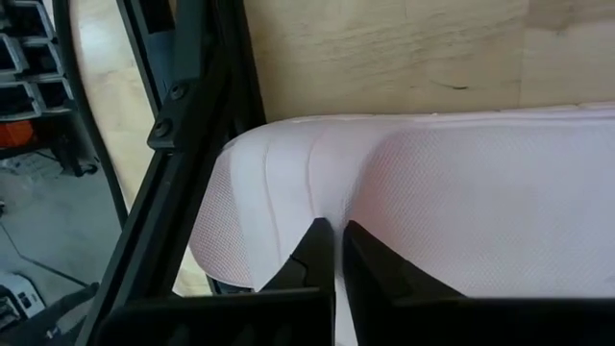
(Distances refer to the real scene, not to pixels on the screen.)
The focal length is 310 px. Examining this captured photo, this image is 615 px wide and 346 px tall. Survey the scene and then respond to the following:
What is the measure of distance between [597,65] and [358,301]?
0.116 meters

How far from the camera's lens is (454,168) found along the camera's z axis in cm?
13.4

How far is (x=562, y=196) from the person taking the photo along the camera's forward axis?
0.124m

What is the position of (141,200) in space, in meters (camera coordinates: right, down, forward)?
(-0.068, 0.010, 0.125)

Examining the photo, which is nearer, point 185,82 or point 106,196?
point 185,82

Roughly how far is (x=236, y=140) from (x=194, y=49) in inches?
1.75

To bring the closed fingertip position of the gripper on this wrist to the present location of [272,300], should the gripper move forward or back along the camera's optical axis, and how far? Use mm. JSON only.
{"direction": "back", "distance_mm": 73}

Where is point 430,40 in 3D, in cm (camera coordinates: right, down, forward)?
(5.0, -5.6, 12.9)

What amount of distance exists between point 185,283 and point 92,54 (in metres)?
0.188

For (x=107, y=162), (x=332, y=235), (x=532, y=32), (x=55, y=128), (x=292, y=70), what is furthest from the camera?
(x=55, y=128)

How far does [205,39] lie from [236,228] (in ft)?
0.302

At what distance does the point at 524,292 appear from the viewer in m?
0.141

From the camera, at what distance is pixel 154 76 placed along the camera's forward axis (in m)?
0.170

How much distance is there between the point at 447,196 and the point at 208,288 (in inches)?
7.57

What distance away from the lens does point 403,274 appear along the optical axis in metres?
0.067

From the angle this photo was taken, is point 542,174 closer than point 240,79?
Yes

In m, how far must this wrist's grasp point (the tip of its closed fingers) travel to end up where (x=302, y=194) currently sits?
0.027

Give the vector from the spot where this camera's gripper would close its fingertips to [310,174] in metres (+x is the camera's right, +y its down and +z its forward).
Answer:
(-0.010, -0.020, 0.018)

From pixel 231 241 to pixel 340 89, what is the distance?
0.097m

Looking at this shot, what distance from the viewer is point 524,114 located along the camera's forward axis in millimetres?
121

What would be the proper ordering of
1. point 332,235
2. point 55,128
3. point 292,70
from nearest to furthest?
point 332,235, point 292,70, point 55,128

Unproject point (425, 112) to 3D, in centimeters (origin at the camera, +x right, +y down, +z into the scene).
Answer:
(5.2, -2.9, 14.0)

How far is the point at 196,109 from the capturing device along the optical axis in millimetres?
135

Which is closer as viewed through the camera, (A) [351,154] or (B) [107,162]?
(A) [351,154]

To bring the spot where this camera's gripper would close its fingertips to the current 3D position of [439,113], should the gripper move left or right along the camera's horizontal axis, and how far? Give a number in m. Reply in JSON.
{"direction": "right", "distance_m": 0.047}

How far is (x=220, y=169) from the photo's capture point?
0.155m

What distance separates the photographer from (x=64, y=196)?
2.269 m
